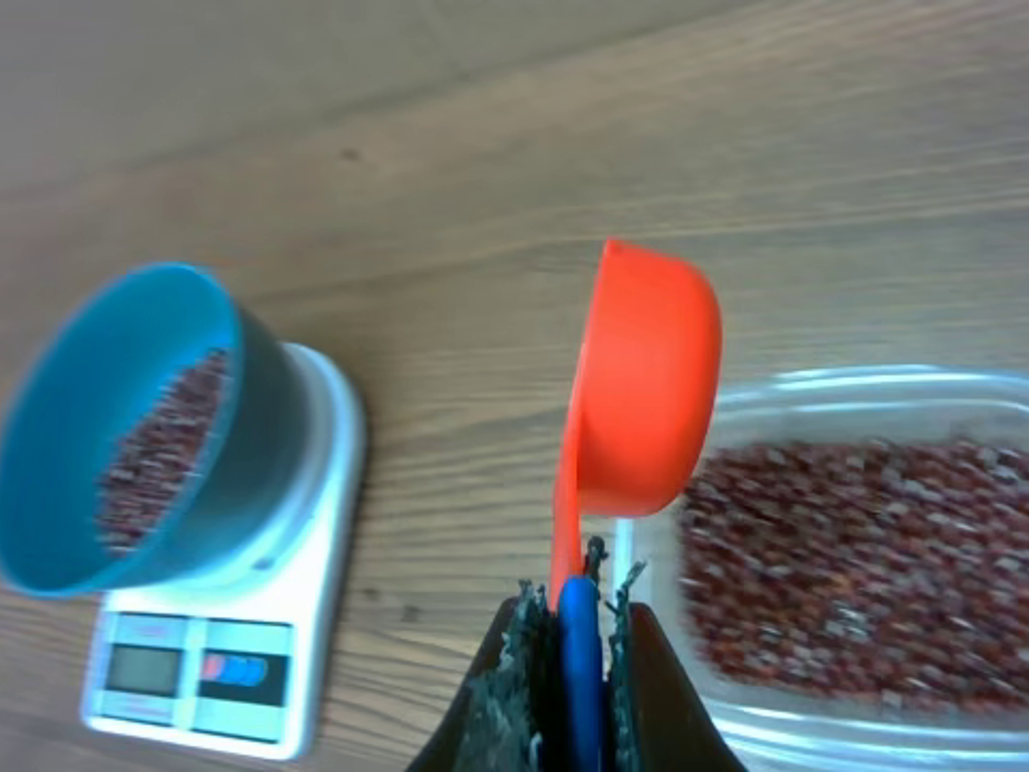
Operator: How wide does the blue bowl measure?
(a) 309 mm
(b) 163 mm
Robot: (b) 163 mm
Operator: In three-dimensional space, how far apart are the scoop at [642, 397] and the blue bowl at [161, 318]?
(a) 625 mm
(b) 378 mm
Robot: (b) 378 mm
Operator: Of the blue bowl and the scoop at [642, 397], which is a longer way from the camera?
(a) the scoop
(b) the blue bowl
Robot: (b) the blue bowl
